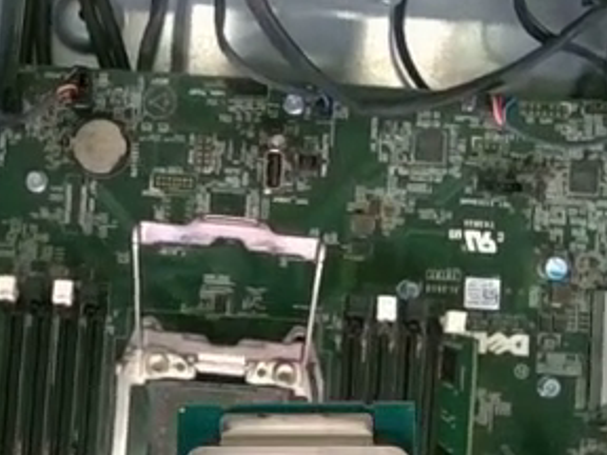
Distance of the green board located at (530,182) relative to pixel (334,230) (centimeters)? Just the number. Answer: 7.6
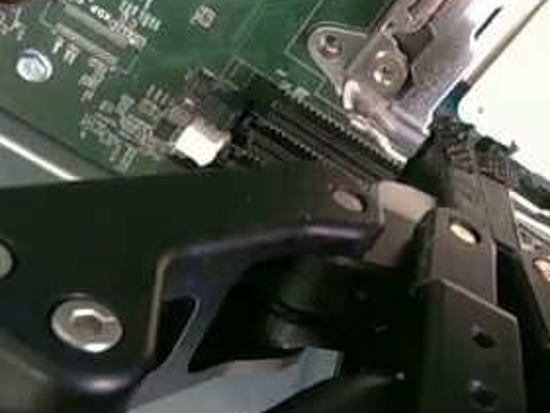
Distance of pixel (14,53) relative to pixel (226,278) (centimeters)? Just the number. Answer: 11.6
